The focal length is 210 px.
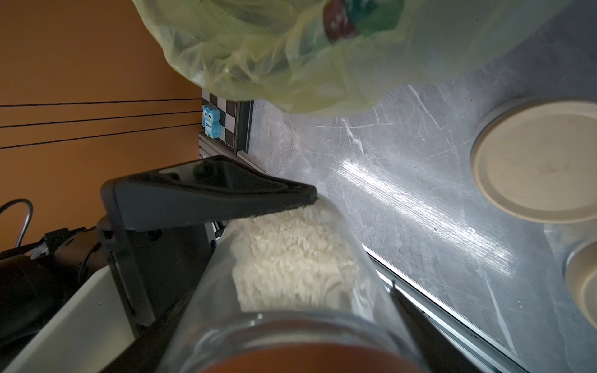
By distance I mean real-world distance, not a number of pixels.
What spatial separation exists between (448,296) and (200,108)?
0.73 m

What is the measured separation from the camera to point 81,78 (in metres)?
0.43

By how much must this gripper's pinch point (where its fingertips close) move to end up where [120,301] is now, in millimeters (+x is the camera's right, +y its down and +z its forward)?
(-83, 3, 6)

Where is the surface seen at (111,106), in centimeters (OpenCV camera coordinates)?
(-42.4, -16.6, 49.1)

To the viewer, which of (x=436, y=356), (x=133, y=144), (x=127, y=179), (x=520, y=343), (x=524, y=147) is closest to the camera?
(x=436, y=356)

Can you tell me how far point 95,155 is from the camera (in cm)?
50.8

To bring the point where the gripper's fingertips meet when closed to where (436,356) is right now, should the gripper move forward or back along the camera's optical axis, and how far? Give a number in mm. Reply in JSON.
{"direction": "back", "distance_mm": 32}

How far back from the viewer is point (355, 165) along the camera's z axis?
0.36 meters

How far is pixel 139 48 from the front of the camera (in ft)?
1.58

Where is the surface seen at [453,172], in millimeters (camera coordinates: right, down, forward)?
(215, -11, 277)

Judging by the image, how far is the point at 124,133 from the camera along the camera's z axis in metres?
0.53

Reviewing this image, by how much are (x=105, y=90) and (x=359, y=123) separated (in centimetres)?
55.6

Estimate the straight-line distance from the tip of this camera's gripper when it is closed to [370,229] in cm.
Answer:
32.0

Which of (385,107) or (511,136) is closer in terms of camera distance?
(511,136)

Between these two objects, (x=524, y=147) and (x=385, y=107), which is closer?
(x=524, y=147)

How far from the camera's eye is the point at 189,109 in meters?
0.63

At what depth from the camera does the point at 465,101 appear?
250 mm

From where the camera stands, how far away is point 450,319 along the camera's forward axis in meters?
0.33

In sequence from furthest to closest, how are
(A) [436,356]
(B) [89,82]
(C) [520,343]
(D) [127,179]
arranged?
1. (B) [89,82]
2. (C) [520,343]
3. (D) [127,179]
4. (A) [436,356]

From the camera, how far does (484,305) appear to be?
0.30m

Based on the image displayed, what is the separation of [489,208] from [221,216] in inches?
12.96

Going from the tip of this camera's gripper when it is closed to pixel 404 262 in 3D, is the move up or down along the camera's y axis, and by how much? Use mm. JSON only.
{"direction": "down", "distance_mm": 76}

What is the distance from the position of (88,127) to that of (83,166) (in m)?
0.09

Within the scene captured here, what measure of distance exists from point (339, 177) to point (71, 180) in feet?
2.04

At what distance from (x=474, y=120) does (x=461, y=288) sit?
0.741 ft

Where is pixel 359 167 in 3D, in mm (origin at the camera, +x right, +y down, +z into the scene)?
(116, -24, 360)
